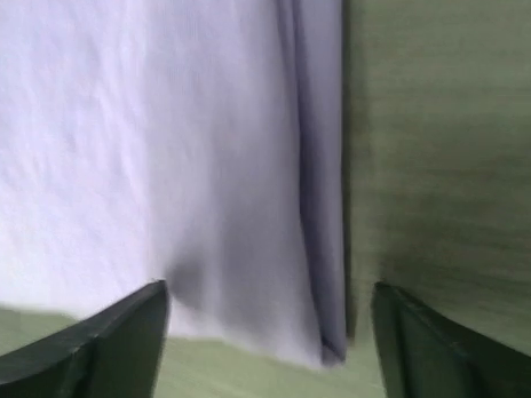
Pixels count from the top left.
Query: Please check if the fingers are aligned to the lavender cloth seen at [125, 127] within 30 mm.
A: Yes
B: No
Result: B
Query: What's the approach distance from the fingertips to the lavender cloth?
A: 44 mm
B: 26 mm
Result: A
